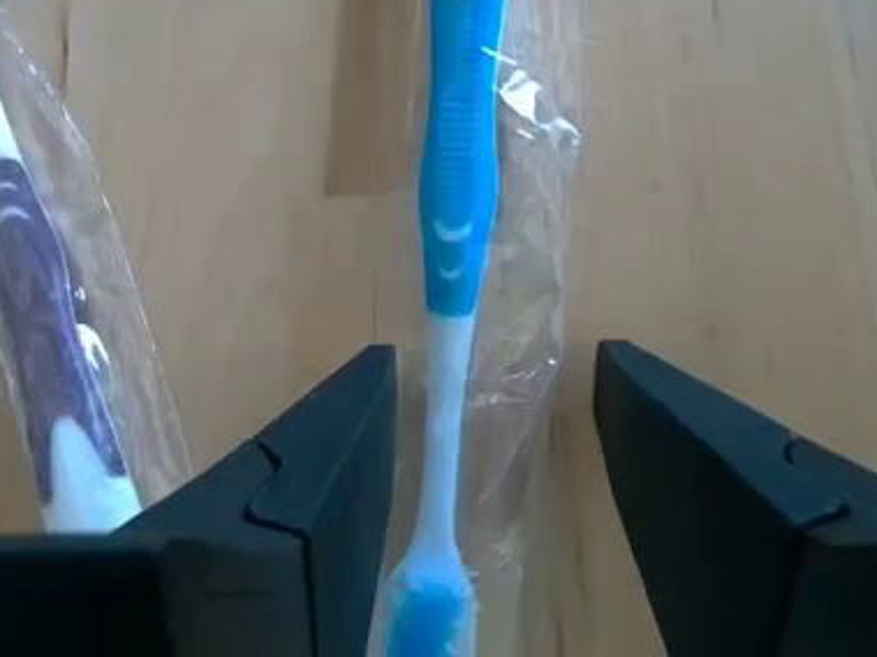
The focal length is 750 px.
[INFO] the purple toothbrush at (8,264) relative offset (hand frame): Left by 78 millimetres, up by 11 millimetres, forward by 12 millimetres.
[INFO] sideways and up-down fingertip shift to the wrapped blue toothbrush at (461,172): Left by 8 millimetres, up by 29 millimetres.
